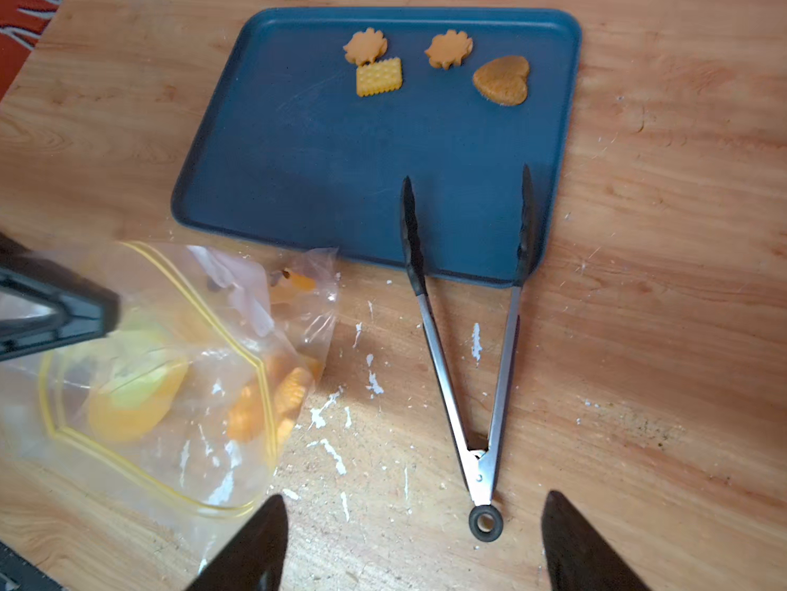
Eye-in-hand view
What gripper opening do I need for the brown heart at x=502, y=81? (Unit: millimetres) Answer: Around 50 mm, I'd say.
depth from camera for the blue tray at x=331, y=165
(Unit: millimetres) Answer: Maybe 359 mm.
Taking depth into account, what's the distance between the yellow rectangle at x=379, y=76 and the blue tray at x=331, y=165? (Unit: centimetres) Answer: They're about 9.9 cm apart.
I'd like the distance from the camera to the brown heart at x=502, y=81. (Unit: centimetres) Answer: Around 32.9 cm.
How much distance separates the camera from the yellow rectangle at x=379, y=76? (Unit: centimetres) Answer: The camera is 36.4 cm from the yellow rectangle at x=379, y=76.
